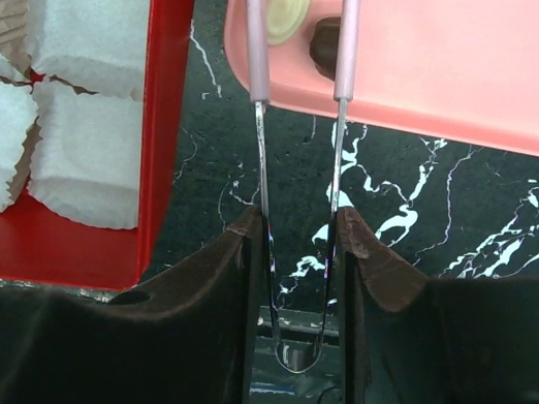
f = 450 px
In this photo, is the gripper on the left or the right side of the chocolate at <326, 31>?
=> Left
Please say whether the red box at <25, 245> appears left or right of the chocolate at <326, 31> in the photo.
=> Left
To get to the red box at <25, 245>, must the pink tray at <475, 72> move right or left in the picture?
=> Left
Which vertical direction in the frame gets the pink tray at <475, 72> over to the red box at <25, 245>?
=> Down
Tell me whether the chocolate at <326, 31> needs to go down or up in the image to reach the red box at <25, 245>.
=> Down
